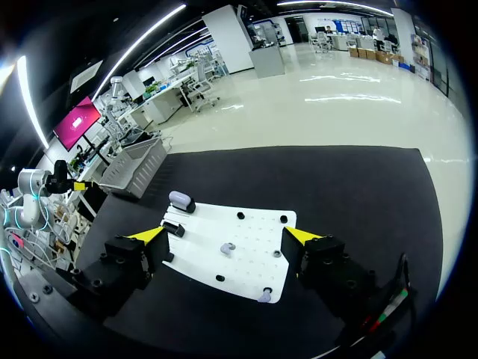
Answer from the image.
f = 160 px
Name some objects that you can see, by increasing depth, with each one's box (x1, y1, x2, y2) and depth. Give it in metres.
- small gray plastic part: [258, 289, 271, 303]; 0.163 m
- small gray plastic part: [220, 243, 236, 256]; 0.246 m
- white perforated board: [163, 203, 297, 303]; 0.256 m
- black plastic part: [162, 221, 185, 238]; 0.288 m
- small gray plastic part: [169, 191, 191, 211]; 0.308 m
- gray plastic basket: [99, 138, 167, 199]; 0.654 m
- office chair: [187, 62, 220, 112]; 2.830 m
- white desk: [117, 73, 194, 129]; 3.526 m

